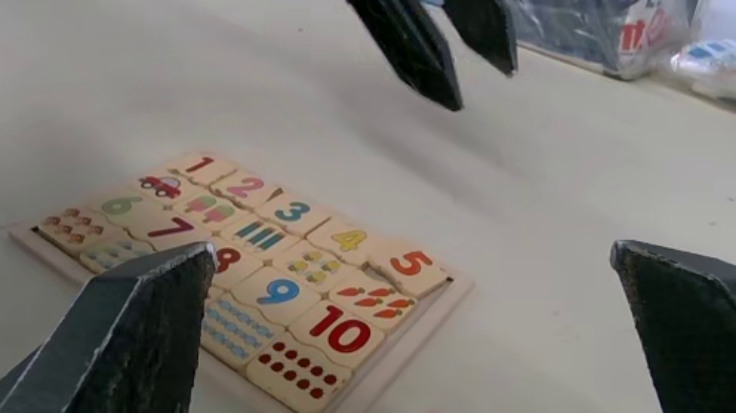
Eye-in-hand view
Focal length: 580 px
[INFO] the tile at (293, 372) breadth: 1.4 in
